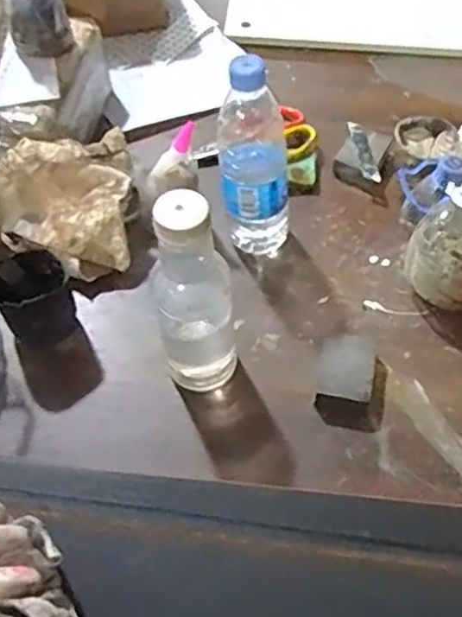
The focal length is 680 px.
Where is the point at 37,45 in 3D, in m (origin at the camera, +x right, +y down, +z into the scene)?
(-0.198, -0.273, 0.731)

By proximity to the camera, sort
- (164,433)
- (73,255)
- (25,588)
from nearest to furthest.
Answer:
(25,588) < (164,433) < (73,255)

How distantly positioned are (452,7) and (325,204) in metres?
0.420

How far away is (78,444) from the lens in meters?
0.596

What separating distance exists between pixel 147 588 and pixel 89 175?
407 millimetres

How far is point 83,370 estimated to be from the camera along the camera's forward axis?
633 millimetres

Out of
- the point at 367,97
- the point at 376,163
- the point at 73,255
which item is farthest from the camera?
the point at 367,97

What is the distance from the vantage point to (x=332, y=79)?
2.867 feet

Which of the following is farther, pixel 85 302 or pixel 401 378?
pixel 85 302

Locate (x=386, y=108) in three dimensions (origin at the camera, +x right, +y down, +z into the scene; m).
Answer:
(0.197, -0.254, 0.841)

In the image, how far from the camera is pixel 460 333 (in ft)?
2.105

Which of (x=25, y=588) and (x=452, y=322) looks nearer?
(x=25, y=588)

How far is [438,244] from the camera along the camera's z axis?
611 mm

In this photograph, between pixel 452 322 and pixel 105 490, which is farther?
pixel 452 322

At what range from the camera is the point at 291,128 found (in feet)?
2.544

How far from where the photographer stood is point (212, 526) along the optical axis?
414 mm

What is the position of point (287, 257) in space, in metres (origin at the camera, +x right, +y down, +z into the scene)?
(0.059, -0.053, 0.703)

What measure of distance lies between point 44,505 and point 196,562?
0.099 metres

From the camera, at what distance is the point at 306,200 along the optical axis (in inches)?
29.17

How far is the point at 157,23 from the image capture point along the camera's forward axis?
0.913 meters

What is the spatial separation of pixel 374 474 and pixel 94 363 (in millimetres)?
270

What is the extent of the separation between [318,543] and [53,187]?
45.3 centimetres

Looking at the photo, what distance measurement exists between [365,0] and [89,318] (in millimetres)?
618
